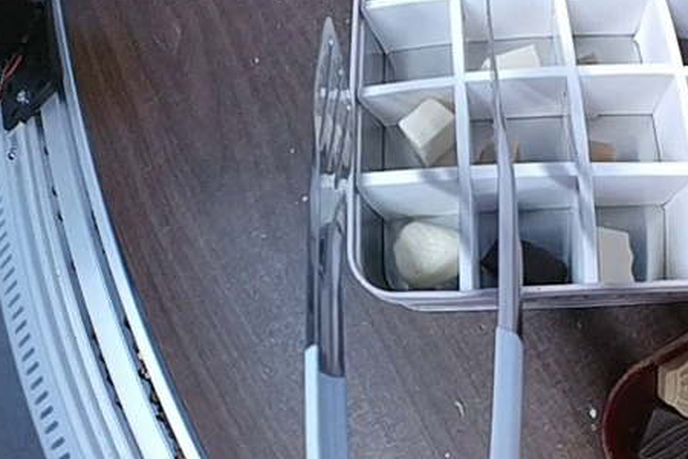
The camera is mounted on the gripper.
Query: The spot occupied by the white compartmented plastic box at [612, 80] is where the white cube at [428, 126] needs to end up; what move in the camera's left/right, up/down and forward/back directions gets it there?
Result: 75 mm right, then 18 mm up, then 18 mm back.
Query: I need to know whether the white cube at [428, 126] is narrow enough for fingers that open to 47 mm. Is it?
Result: Yes.
